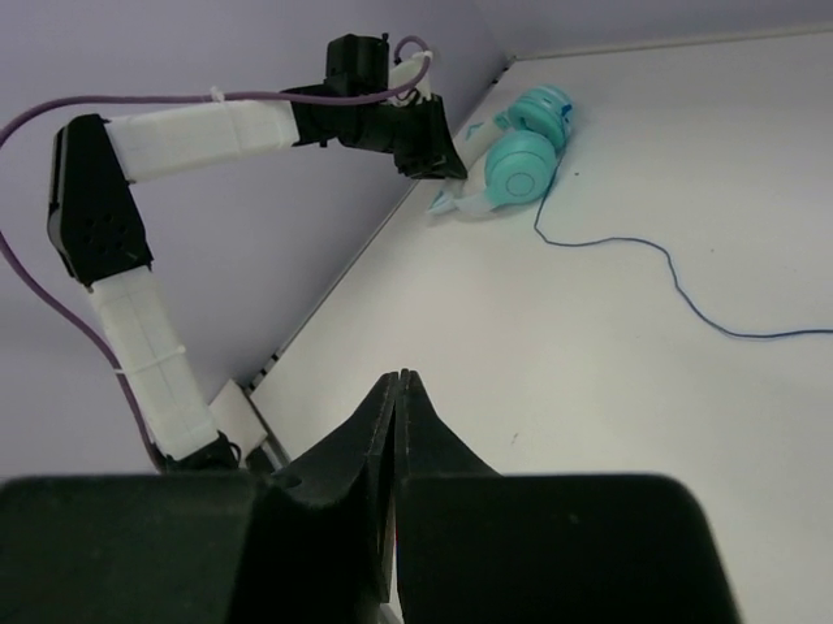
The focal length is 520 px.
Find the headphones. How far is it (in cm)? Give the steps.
Location: (522, 161)
Opposite edges: (480, 214), (544, 84)
Size in the image = sqrt((544 - 480)^2 + (214 - 84)^2) = 145 px
True size ≈ 17.3 cm
Depth = focal length * true size / size in the image = 520 * 17.3 / 145 = 62.0 cm
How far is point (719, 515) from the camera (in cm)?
33.9
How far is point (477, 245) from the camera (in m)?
0.647
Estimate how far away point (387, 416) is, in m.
0.106
